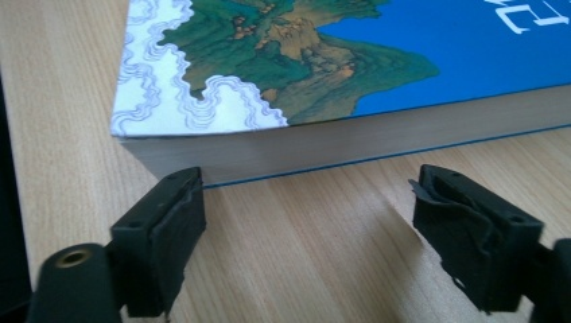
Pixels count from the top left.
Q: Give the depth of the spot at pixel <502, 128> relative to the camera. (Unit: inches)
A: 4.6
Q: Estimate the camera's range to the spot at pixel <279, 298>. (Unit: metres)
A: 0.093
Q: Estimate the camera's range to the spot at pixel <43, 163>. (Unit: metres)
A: 0.112
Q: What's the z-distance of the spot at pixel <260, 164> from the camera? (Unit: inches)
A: 3.8
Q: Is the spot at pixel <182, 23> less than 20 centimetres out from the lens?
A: Yes.
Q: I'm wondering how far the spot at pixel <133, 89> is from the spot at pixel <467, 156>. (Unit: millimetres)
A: 125
